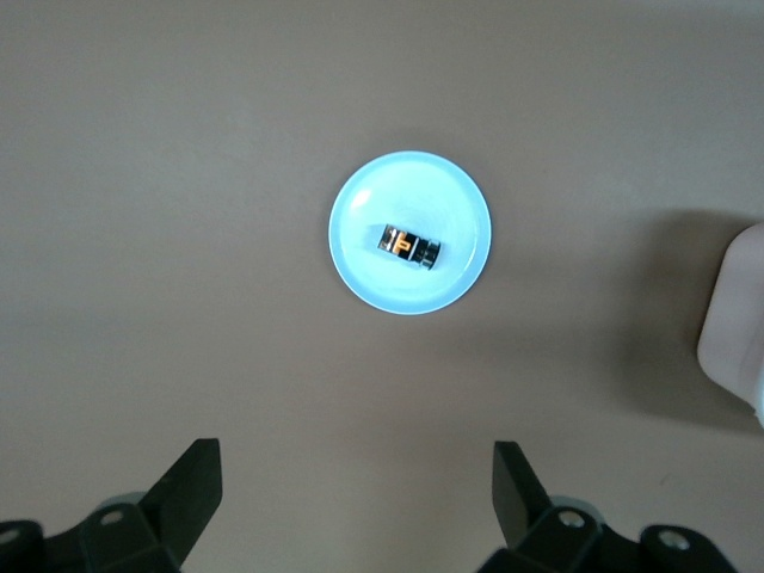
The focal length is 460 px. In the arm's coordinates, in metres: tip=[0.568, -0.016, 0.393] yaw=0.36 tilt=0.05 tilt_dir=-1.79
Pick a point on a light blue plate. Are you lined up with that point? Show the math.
Light blue plate: at (414, 191)
Spot straight below the gripper: (386, 301)
Gap right in the image ≈ 0.035 m
Gap up in the image ≈ 0.128 m
Image right, in the arm's axes = (cos(yaw), sin(yaw)) = (cos(0.36), sin(0.36)) = (0.936, 0.352)
Image up, in the arm's axes = (-sin(yaw), cos(yaw)) = (-0.352, 0.936)
Move = gap right * image right + gap up * image up = 0.035 * (0.936, 0.352) + 0.128 * (-0.352, 0.936) = (-0.012, 0.132) m
Target = tip + move = (0.568, -0.016) + (-0.012, 0.132) = (0.556, 0.116) m
Distance to move = sqrt((-0.012)^2 + 0.132^2) = 0.133 m
Lined up (within 0.02 m)? 0.133 >= 0.02, so no
